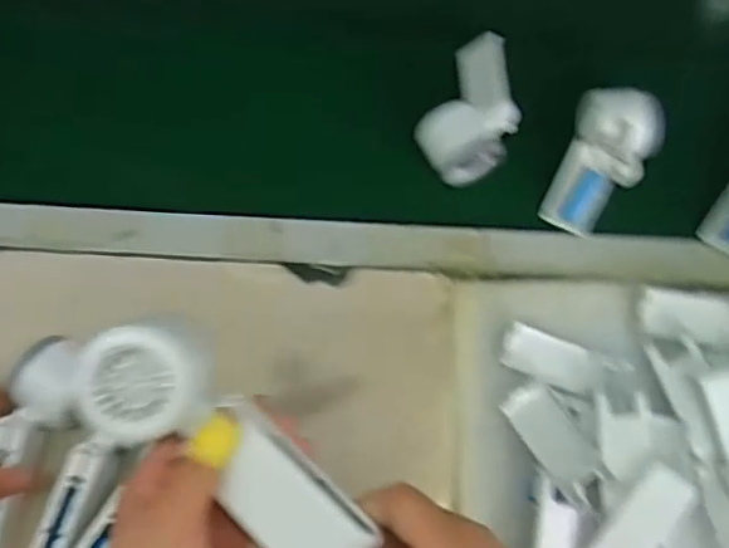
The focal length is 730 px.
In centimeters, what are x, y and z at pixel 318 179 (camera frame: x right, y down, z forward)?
(-4.4, -9.2, 70.5)

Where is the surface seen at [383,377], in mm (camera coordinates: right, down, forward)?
(16, 86, 605)

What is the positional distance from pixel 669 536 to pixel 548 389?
0.14 metres

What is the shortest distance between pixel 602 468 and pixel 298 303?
27.6 centimetres

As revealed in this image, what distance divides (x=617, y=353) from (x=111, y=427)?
0.42 metres

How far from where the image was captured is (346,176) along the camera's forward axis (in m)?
0.70

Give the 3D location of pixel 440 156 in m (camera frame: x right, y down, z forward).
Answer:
(0.066, -0.102, 0.632)

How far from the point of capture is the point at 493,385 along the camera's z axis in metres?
0.60

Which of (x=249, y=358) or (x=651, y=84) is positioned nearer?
(x=249, y=358)

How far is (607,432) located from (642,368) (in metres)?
0.06

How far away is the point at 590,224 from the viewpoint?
65.0 centimetres

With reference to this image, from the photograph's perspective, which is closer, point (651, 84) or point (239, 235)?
point (239, 235)

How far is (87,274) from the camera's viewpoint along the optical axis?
0.62 m

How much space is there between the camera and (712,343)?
1.943 feet

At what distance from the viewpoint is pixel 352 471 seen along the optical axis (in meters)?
0.58

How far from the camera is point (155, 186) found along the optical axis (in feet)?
2.28

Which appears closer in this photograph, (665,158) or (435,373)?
(435,373)

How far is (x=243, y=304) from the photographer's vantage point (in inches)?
24.63

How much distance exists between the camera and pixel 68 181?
0.67 meters

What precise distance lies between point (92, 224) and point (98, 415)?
32.9 cm
